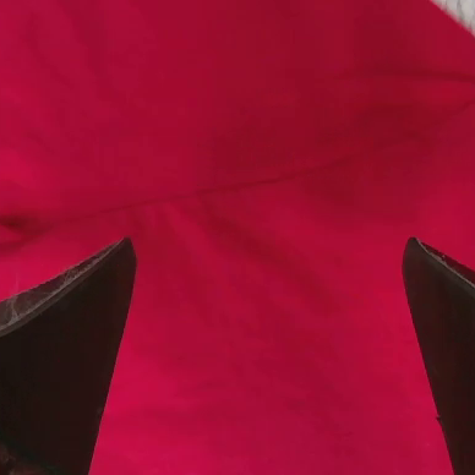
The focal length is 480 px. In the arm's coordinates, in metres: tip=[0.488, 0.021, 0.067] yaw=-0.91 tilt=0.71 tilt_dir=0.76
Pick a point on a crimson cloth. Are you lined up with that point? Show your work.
Crimson cloth: at (195, 75)
Spot straight below the gripper: (277, 219)
Offset right in the picture ≈ -0.032 m
Offset up in the picture ≈ 0.058 m
Picture right, in the arm's axes = (cos(yaw), sin(yaw)) = (cos(-0.91), sin(-0.91)) = (0.614, -0.790)
Picture up, in the arm's axes = (-sin(yaw), cos(yaw)) = (0.790, 0.614)
Move = offset right × picture right + offset up × picture up = -0.032 × (0.614, -0.790) + 0.058 × (0.790, 0.614) = (0.026, 0.061) m
Target = tip + move = (0.488, 0.021) + (0.026, 0.061) = (0.514, 0.082) m
Distance to move = √(0.026² + 0.061²) = 0.066 m
Lined up (within 0.02 m)? 0.066 ≥ 0.02, so no
